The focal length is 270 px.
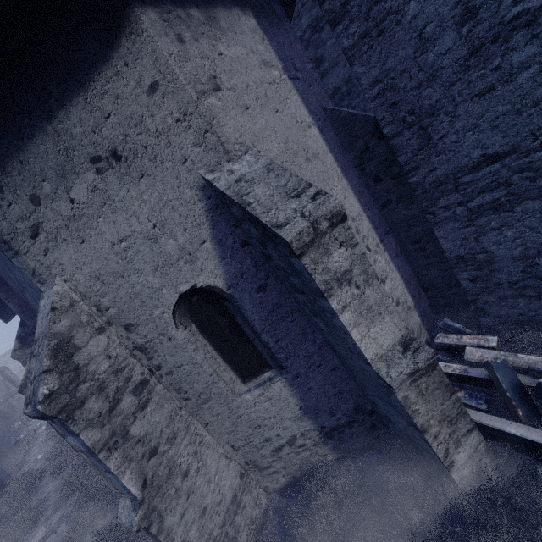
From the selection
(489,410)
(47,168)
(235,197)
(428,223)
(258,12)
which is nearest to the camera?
(235,197)

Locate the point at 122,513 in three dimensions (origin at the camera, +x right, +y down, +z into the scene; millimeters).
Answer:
(-1982, 3235, 3613)

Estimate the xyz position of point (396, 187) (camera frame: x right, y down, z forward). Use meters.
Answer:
(2.31, -1.54, 4.99)

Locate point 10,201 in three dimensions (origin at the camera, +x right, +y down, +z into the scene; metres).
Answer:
(-3.36, -0.89, 3.49)

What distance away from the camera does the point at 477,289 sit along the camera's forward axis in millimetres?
4809

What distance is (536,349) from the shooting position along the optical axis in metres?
4.25

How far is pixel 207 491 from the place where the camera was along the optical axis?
4.15m

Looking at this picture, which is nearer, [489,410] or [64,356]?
[64,356]

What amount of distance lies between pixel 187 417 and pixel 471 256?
5.37 m

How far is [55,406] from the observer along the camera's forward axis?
3.16 m

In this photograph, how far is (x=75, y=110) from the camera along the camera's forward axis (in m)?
3.13

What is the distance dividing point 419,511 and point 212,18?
678cm

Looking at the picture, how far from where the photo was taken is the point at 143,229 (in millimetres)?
3557

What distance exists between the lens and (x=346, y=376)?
419cm

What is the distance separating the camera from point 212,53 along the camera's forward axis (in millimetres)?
3383

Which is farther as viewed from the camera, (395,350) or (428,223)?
(428,223)

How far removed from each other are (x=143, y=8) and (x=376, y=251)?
4561 mm

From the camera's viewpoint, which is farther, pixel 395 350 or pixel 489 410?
pixel 489 410

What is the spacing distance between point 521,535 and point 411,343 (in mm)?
2084

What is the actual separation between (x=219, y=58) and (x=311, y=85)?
1.89 metres

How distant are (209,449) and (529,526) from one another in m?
3.97

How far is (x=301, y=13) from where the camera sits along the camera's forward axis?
596 cm

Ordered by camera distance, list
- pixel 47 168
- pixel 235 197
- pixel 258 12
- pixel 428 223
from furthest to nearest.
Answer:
pixel 428 223
pixel 258 12
pixel 47 168
pixel 235 197
